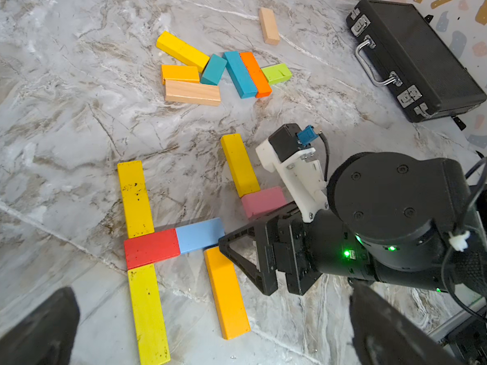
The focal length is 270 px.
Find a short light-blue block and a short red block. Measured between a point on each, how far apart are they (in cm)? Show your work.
Short light-blue block: at (199, 234), depth ~ 33.7 cm
Short red block: at (156, 247), depth ~ 31.6 cm
Gap across the image ~ 4.9 cm
Depth gap = 33.7 - 31.6 = 2.1 cm
Distance = sqrt(gap across the image**2 + depth gap**2) = sqrt(4.9**2 + 2.1**2) = 5.3 cm
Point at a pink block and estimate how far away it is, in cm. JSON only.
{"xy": [259, 202], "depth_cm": 37.9}
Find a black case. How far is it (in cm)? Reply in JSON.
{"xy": [434, 88], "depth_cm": 55.1}
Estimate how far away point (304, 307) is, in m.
0.349
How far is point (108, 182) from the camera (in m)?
0.346
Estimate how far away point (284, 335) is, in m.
0.327
